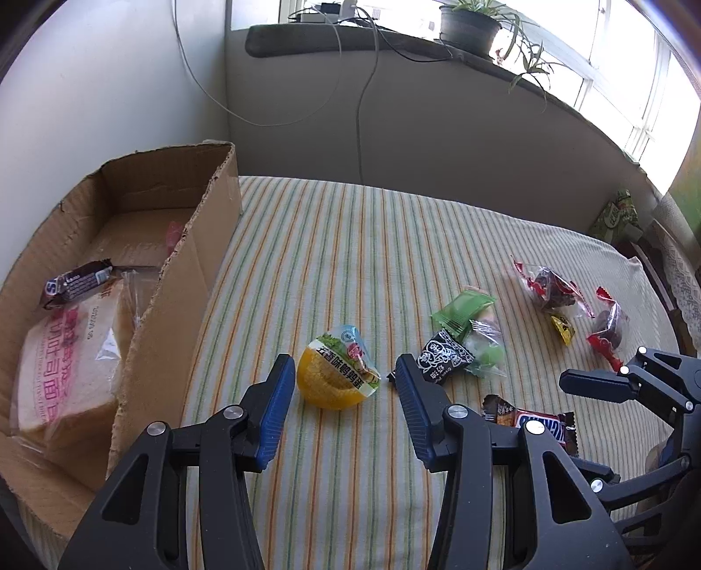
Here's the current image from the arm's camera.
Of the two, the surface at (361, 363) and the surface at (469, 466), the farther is the surface at (361, 363).
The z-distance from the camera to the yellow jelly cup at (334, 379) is 125 mm.
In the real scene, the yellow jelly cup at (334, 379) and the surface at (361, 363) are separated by 16 mm, point to point.
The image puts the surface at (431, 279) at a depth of 191 mm.
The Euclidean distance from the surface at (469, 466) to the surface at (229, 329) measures 140 mm.
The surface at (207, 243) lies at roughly 138 mm from the camera.
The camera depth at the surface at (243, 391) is 127 mm.
